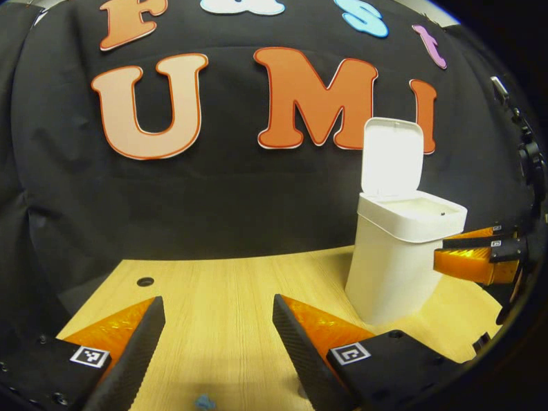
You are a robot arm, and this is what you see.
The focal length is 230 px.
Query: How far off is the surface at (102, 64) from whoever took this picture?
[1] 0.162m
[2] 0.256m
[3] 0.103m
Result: 2
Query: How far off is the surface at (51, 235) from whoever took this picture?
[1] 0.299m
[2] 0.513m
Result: 1
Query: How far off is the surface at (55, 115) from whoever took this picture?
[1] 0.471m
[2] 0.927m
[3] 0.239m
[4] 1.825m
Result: 3
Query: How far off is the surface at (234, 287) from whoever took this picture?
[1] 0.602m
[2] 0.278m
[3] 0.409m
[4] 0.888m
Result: 3
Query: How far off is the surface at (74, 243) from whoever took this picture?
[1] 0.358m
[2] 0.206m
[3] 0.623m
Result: 1
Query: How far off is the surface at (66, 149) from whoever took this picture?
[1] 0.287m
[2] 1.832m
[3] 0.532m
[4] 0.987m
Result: 1
